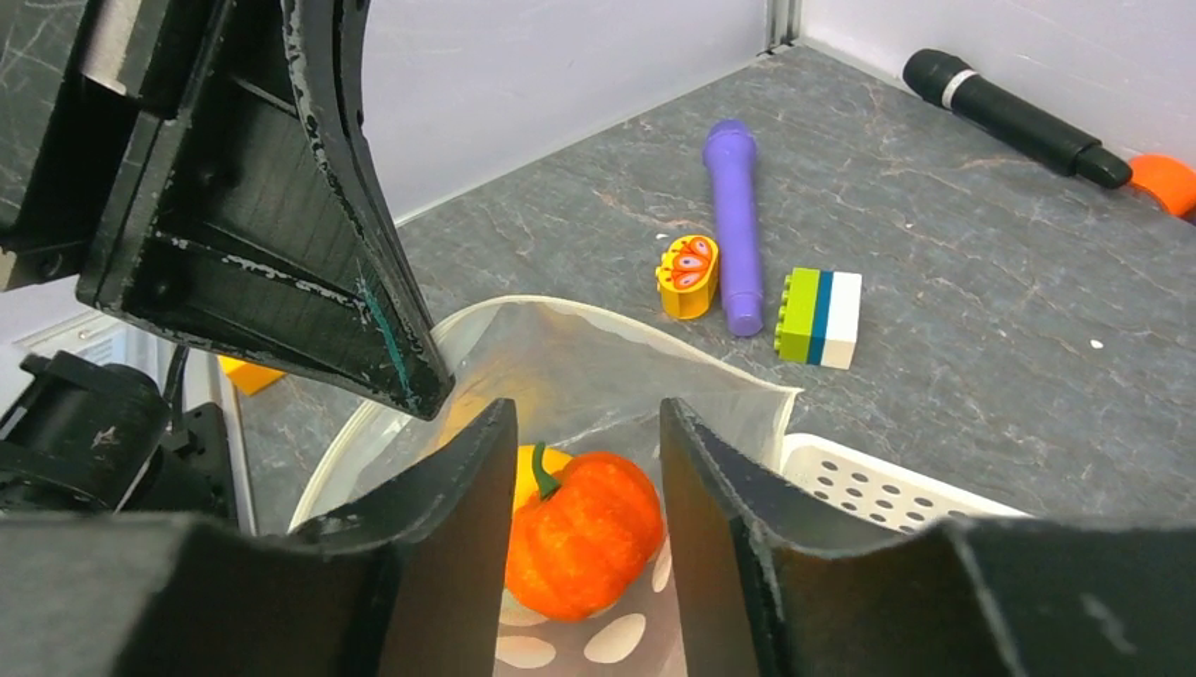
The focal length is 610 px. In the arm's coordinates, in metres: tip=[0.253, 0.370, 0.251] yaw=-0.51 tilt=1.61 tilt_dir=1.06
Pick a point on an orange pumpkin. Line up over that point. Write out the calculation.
Orange pumpkin: at (587, 525)
Going straight down, the gripper lands at: (645, 613)
Offset right in the picture ~ -0.021 m
Offset up in the picture ~ 0.029 m
Picture right, in the arm's axes = (cos(yaw), sin(yaw)) = (cos(-0.51), sin(-0.51)) = (0.873, -0.488)
Picture up, in the arm's axes = (-sin(yaw), cos(yaw)) = (0.488, 0.873)
Move = offset right * picture right + offset up * picture up = -0.021 * (0.873, -0.488) + 0.029 * (0.488, 0.873) = (-0.004, 0.036) m
New position = tip + move = (0.253, 0.370) + (-0.004, 0.036) = (0.249, 0.406) m
Distance to move = sqrt((-0.004)**2 + 0.036**2) = 0.036 m
Already lined up (within 0.02 m)? 0.036 >= 0.02, so no
